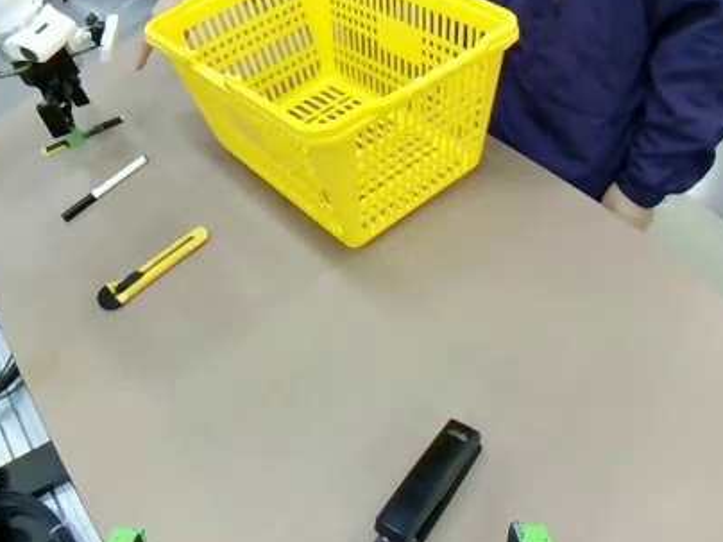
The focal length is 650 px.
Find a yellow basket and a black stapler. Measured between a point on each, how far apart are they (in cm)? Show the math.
Yellow basket: pixel (344, 76), depth ≈ 82.3 cm
Black stapler: pixel (416, 505), depth ≈ 46.2 cm
Difference across the image ≈ 47.5 cm
Depth difference = 82.3 − 46.2 = 36.1 cm
Distance = √(difference across the image² + depth difference²) = √(47.5² + 36.1²) = 59.7 cm
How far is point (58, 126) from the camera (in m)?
0.804
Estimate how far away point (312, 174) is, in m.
0.578
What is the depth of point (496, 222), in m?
0.655
